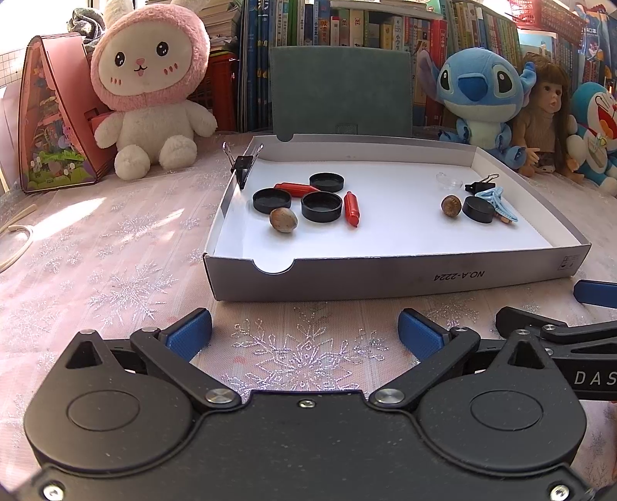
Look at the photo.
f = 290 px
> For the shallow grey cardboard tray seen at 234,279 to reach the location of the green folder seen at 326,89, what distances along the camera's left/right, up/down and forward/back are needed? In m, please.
0.068 m to the right, then 0.241 m up, then 0.222 m forward.
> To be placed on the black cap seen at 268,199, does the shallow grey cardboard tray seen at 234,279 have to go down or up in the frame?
Up.
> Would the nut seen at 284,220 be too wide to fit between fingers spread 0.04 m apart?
No.
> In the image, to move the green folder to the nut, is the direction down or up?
Down.
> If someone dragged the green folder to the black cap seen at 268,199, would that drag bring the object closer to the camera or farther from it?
Closer.
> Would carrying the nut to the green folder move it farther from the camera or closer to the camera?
Farther.
